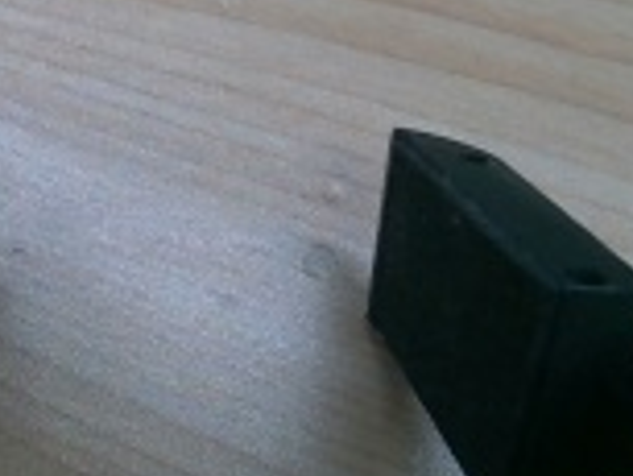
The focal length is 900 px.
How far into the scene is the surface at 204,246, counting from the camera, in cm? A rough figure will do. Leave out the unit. 12
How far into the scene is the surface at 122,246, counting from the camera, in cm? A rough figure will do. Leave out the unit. 11
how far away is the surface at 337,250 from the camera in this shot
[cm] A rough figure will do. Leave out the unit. 12
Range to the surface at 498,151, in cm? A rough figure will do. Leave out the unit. 13
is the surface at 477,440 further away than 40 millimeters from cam Yes
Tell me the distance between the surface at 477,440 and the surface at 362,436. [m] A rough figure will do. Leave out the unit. 0.03
